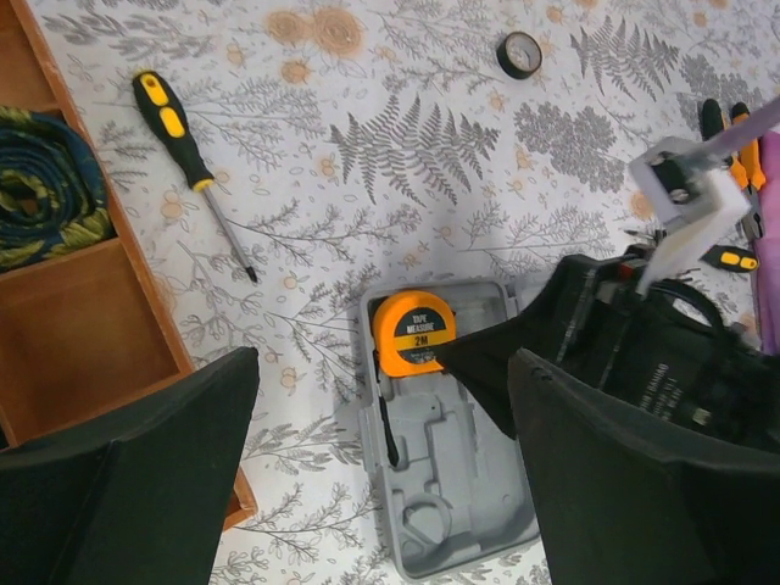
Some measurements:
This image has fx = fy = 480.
I need to line up with the tape measure at 412,322. How far sideways? In centimeters, please. Reply in plain English. Just about 1.8 cm to the right.
Current distance from fingertips to the screwdriver at 161,109? In centimeters, please. Reply in plain English. Looks like 25.7 cm.
Camera view: the wooden tray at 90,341 left or right of the gripper? Reply in plain English. Easy: left.
Quick sanity check: is the case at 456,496 closer than 17 cm to the end effector tips? Write 1 for yes and 0 for no. 0
